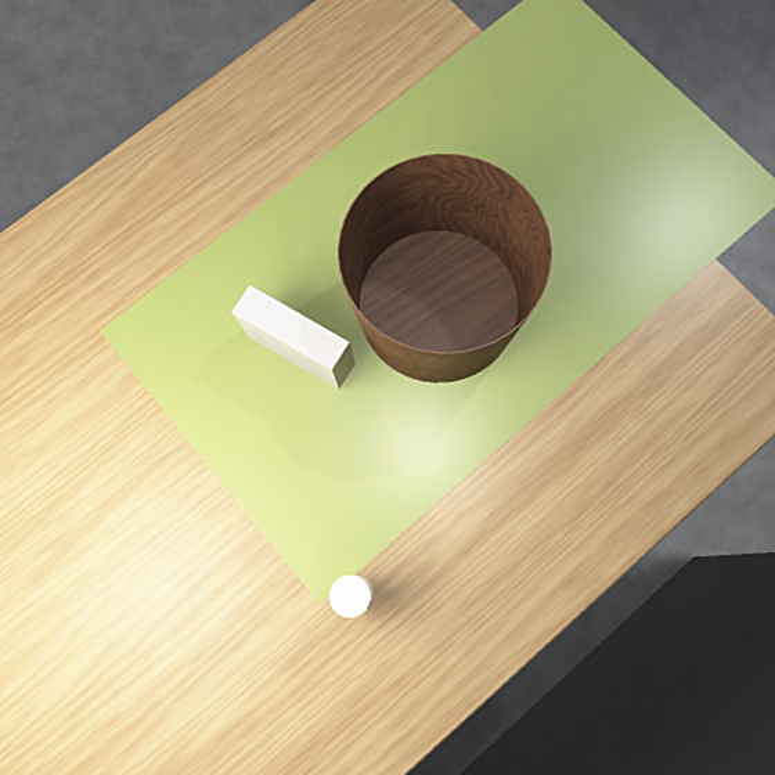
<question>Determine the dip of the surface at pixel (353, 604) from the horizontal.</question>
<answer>0°</answer>
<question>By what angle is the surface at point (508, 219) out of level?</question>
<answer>86°</answer>
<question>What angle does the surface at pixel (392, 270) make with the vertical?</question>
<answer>90°</answer>
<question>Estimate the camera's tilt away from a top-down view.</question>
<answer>13°</answer>
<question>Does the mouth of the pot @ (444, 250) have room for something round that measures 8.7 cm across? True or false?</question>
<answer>true</answer>
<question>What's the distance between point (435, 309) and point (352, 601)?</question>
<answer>29.1 cm</answer>
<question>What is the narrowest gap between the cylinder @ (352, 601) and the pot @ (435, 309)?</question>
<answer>18.5 cm</answer>
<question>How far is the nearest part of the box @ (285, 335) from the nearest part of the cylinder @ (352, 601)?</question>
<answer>17.5 cm</answer>
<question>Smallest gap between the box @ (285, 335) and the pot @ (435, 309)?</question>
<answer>1.7 cm</answer>
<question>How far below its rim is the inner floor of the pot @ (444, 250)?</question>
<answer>13.2 cm</answer>
